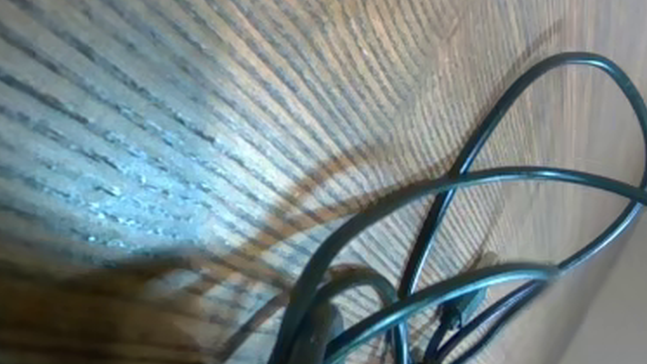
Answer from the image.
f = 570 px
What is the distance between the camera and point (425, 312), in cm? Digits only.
18.9
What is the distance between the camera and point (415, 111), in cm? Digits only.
12.3
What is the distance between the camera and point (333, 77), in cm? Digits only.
9.3
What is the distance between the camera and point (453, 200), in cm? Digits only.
16.7
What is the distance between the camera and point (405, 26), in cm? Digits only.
10.5
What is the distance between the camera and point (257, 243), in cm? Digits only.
9.4
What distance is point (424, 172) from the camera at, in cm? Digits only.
14.0
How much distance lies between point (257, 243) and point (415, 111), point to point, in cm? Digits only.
4.9
